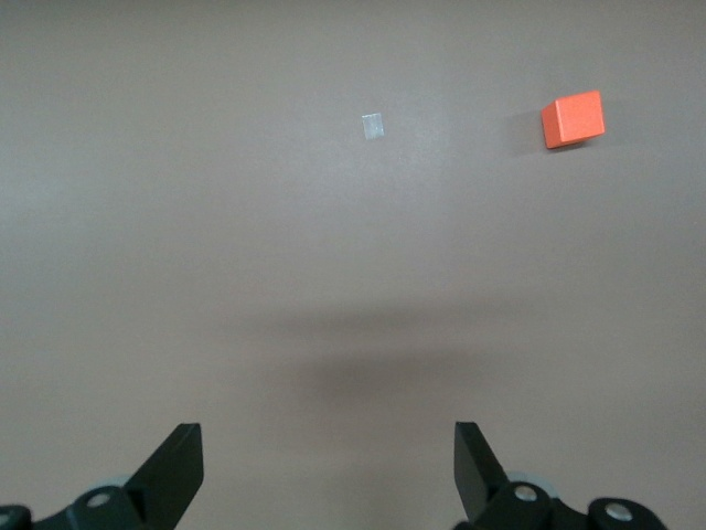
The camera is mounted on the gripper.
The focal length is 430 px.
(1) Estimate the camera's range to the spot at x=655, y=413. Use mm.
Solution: 560
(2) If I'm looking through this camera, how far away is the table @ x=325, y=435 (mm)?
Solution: 597
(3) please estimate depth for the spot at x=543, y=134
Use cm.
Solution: 52.9
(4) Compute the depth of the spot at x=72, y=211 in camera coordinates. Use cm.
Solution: 58.6
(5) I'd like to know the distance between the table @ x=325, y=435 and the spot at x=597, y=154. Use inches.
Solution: 20.2
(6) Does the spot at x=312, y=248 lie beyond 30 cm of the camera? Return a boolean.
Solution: true
